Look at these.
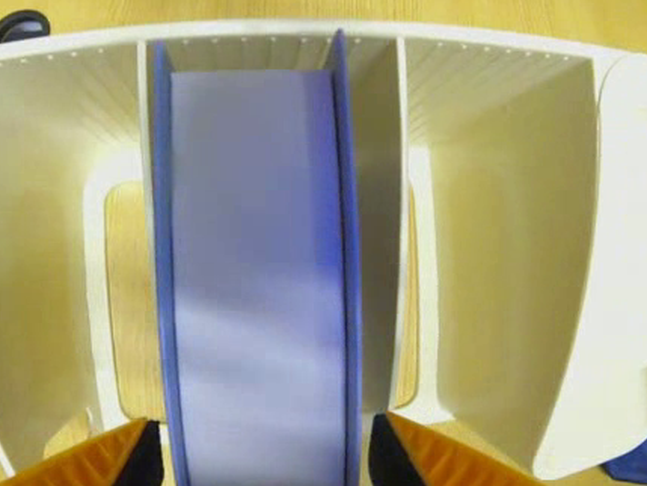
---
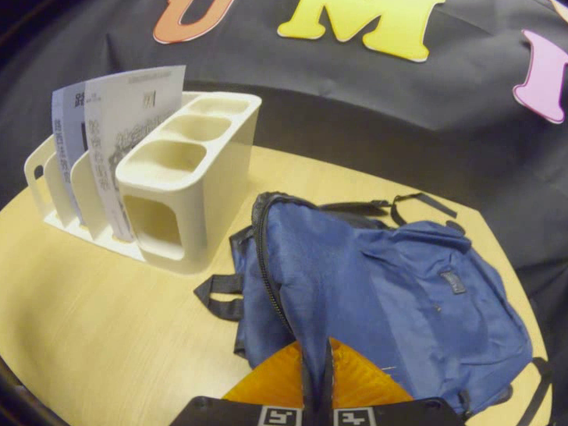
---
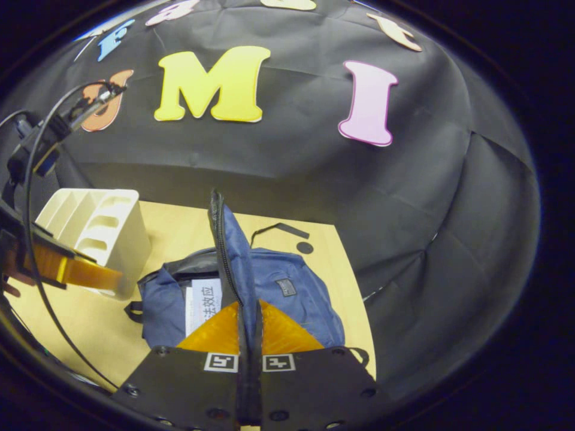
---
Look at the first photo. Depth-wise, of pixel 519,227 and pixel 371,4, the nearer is pixel 519,227.
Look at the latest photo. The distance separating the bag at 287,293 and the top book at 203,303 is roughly 18.9 cm.
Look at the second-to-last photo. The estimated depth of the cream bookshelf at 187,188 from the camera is 22.8 cm.
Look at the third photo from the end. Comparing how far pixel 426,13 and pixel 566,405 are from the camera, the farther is pixel 426,13.
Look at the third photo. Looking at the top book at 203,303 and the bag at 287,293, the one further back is the bag.
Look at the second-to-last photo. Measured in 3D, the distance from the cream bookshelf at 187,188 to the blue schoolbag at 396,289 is 27.6 cm.
